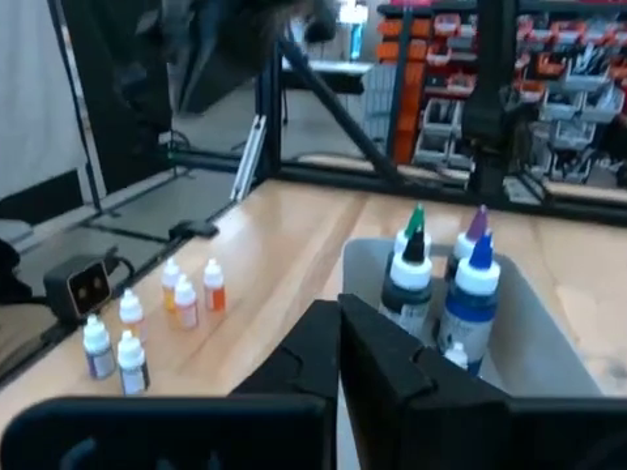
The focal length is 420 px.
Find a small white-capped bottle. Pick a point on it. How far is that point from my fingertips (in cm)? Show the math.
Where the fingertips would meet: at (337, 309), depth: about 10.9 cm
Small white-capped bottle: at (94, 333), depth: about 30.6 cm
Forward = object depth - fingertip depth = 30.6 - 10.9 = 19.7 cm
Right of the fingertips: about -15.7 cm
Down from the fingertips: about 5.1 cm
Distance = sqrt(forward^2 + right^2 + down^2) = sqrt(19.7^2 + (-15.7)^2 + 5.1^2) = 25.7 cm
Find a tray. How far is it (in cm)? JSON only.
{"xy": [533, 366], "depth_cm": 27.5}
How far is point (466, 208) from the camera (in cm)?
64.1
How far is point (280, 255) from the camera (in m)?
0.498
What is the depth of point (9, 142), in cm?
210.0
